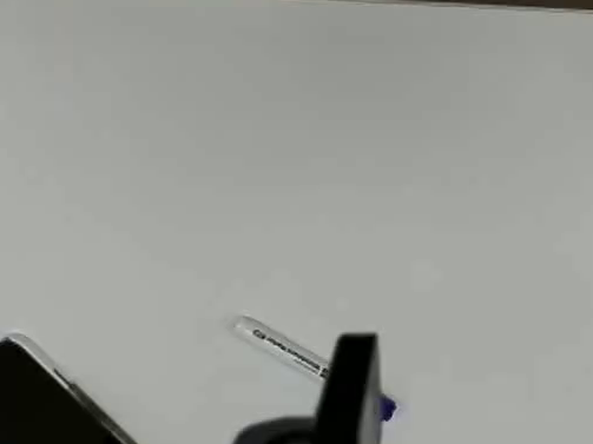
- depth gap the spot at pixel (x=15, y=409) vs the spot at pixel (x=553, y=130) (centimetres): 8.9
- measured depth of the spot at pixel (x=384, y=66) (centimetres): 55.8
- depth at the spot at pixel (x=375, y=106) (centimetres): 56.8
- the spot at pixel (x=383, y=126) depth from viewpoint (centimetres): 57.2
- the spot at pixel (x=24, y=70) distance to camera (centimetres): 57.5
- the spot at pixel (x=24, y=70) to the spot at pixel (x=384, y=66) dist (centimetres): 22.1
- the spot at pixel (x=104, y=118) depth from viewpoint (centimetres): 58.2
